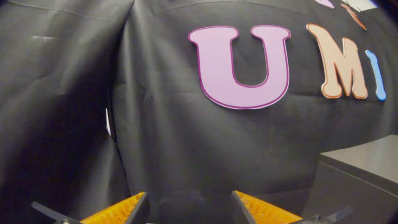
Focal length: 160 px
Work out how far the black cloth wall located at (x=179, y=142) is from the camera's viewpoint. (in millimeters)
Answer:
Looks like 345 millimeters.
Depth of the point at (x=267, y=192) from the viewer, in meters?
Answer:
Maybe 0.326 meters.
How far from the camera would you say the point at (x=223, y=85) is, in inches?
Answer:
About 13.4 inches.
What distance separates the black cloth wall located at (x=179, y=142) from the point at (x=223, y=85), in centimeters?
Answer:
About 16.7 centimeters.
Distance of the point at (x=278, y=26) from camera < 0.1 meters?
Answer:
nope
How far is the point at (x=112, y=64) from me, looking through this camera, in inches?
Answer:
Somewhere near 13.9 inches.
